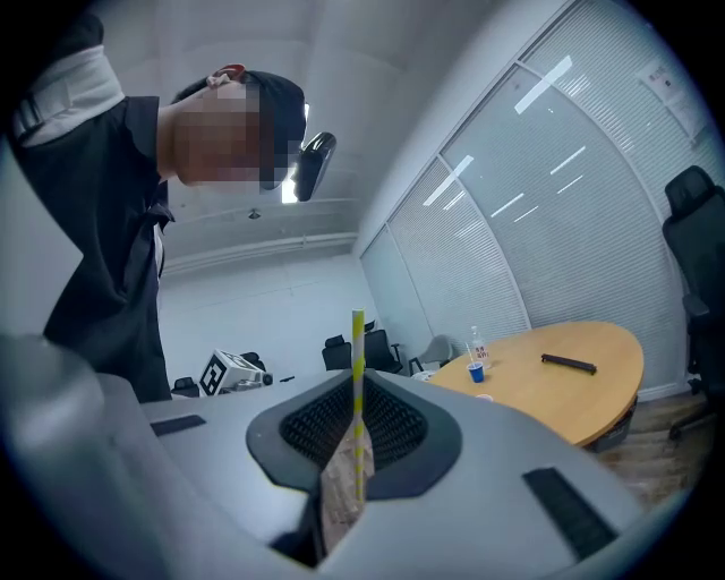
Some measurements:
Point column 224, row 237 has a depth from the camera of 8.1 ft.
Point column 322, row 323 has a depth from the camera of 9.3 ft.
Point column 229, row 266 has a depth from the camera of 8.6 ft.
